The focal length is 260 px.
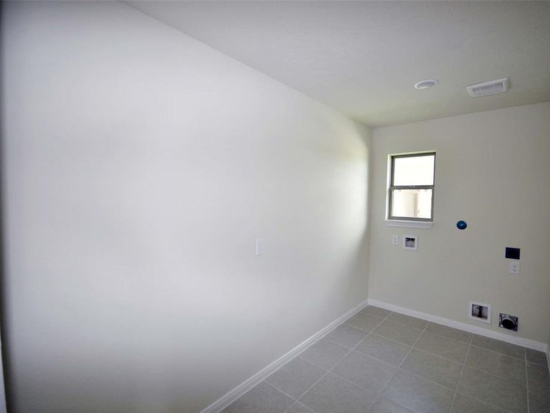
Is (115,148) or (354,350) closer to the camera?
(115,148)

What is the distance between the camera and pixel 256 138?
213 cm

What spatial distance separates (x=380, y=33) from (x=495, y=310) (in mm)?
3215

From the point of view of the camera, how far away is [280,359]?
2442 mm

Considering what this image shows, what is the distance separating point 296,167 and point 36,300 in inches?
78.7

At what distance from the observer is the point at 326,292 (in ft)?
9.88

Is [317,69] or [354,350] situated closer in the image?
[317,69]

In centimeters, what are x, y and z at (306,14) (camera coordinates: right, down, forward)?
(19, -108, 144)

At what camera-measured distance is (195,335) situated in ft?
5.93

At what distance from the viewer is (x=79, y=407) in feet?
4.45

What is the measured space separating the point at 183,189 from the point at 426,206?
3.13m

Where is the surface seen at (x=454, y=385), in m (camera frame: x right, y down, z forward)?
(1.54, 1.53, 2.12)

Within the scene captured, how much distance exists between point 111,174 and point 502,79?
2976 millimetres

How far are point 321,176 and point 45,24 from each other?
230 centimetres

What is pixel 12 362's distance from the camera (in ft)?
3.84

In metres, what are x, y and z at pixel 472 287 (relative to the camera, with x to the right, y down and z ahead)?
(2.39, 0.97, 2.97)

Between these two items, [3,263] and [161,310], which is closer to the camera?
[3,263]

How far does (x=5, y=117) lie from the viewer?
1130 millimetres

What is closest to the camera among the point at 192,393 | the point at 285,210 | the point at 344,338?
the point at 192,393

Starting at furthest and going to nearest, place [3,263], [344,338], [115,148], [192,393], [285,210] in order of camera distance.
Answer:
[344,338] → [285,210] → [192,393] → [115,148] → [3,263]

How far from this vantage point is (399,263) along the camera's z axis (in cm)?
353

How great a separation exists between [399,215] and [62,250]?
12.0 ft

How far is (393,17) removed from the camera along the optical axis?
4.63 feet
